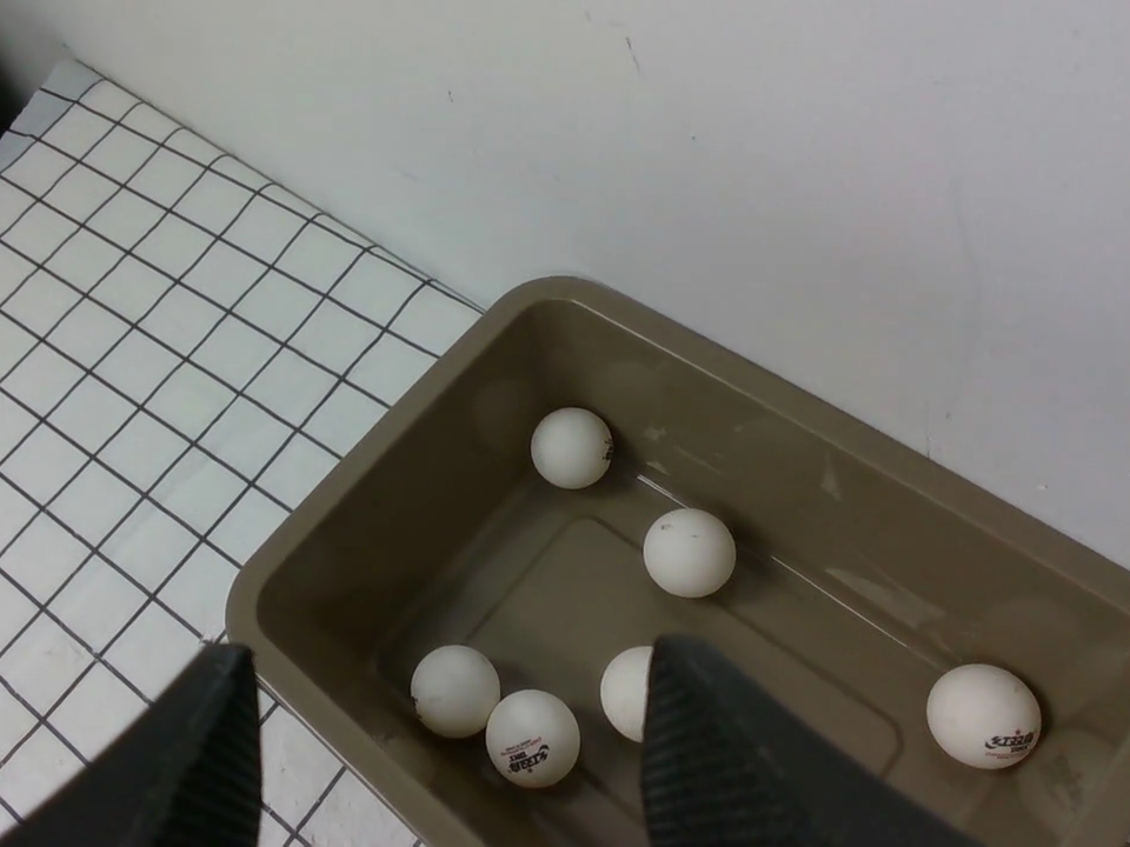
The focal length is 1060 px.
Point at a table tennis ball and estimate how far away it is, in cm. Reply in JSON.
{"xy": [570, 439], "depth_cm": 51.3}
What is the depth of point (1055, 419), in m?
0.342
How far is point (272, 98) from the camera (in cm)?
59.9
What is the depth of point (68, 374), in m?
0.655
